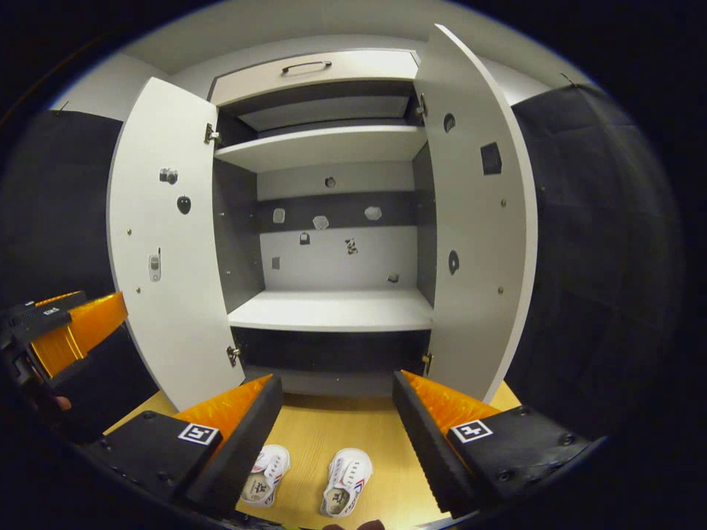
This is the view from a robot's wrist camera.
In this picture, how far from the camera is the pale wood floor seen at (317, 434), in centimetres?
Somewhere near 45.0 cm.
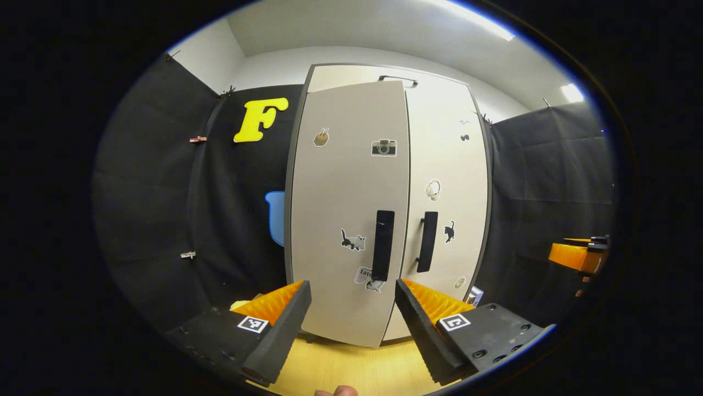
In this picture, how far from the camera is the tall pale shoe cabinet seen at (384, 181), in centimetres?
Somewhere near 32.0 cm.
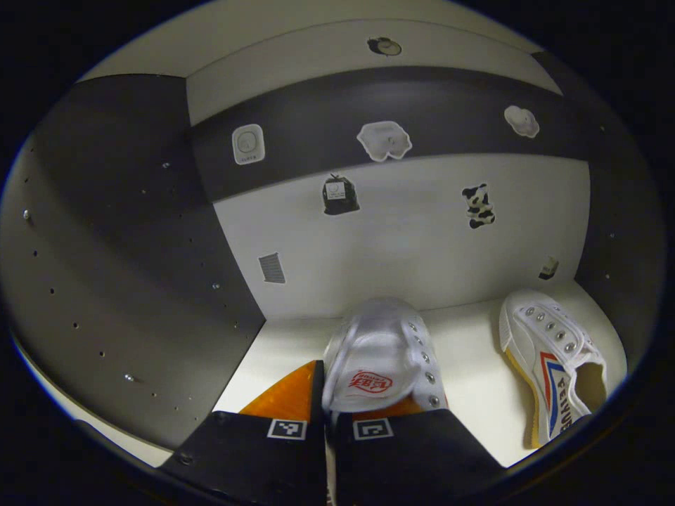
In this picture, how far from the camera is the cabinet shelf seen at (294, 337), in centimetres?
Somewhere near 28.7 cm.
